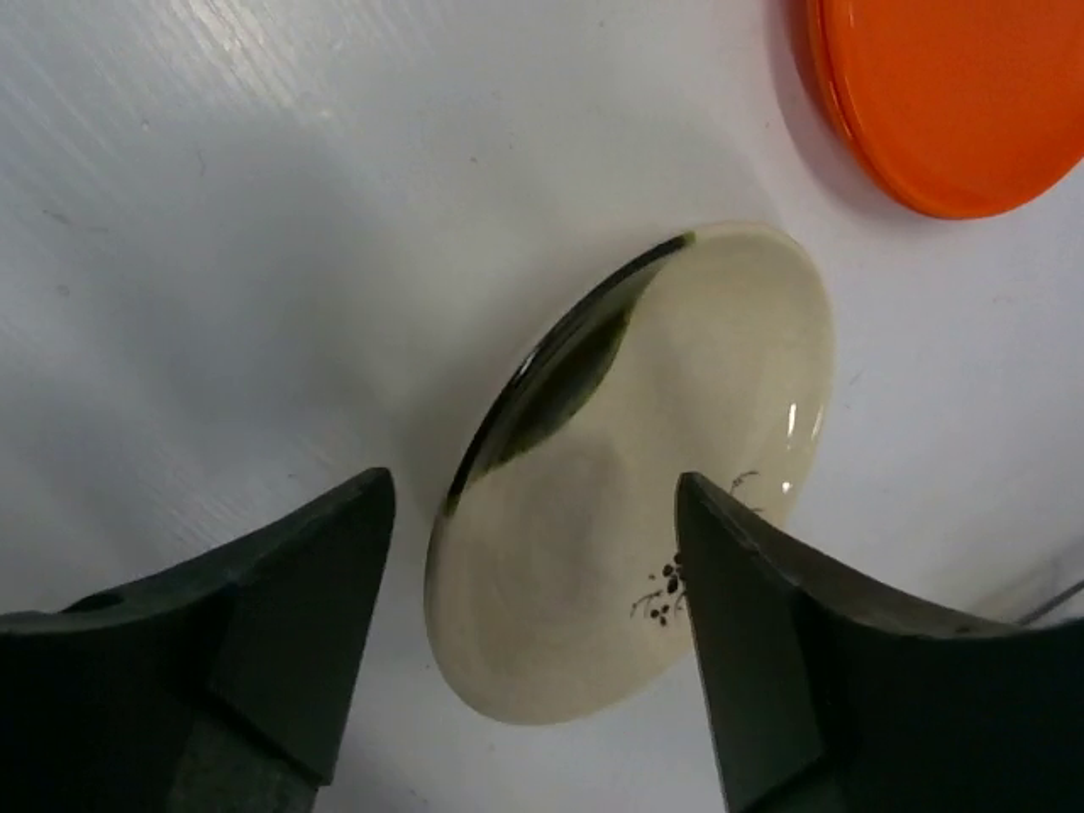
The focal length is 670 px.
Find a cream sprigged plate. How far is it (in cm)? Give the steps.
Position in the image: (690, 365)
Edges: (462, 699), (797, 246)
Span in the image = sqrt((797 - 462)^2 + (699 - 246)^2) = 563 px
Actual span ≈ 17.8 cm
Depth = focal length * actual span / span in the image = 670 * 17.8 / 563 = 21.2 cm
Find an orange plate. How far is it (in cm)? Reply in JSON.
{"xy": [957, 92], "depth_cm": 21.1}
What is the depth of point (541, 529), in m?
0.202
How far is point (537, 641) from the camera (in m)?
0.214
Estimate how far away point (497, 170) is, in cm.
16.5
